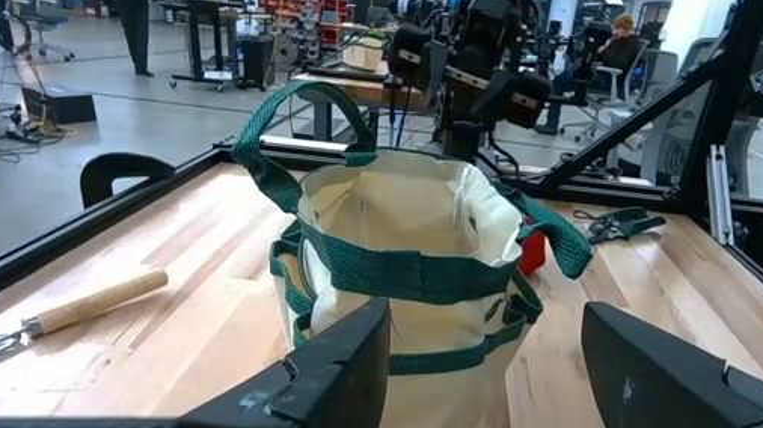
The wooden handle lies roughly 39 centimeters from the fingertips.
